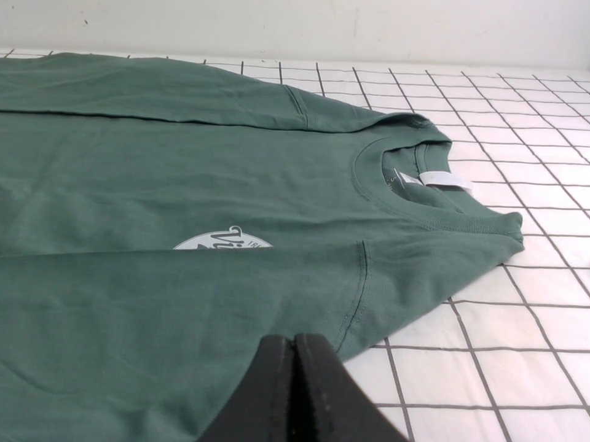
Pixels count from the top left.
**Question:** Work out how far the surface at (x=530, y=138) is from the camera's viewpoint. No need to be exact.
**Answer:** 59cm.

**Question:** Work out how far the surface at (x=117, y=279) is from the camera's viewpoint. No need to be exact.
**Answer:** 33cm.

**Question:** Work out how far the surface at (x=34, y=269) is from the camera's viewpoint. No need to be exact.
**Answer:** 33cm.

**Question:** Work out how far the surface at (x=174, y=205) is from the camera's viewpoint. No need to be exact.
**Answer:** 40cm.

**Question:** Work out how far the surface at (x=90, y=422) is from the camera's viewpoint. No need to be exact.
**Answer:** 26cm.

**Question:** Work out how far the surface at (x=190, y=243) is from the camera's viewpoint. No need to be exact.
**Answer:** 37cm.

